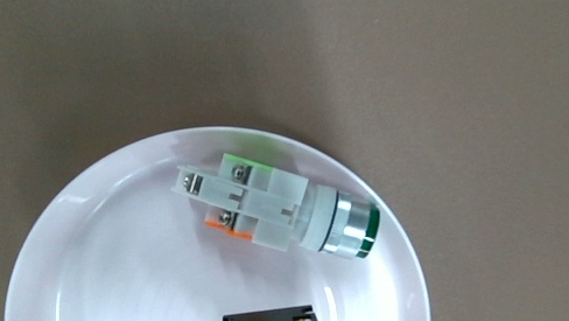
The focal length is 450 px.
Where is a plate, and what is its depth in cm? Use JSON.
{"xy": [123, 290], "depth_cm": 20.6}
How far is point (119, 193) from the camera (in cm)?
19.3
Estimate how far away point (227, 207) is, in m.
0.171
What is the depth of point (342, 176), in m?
0.190
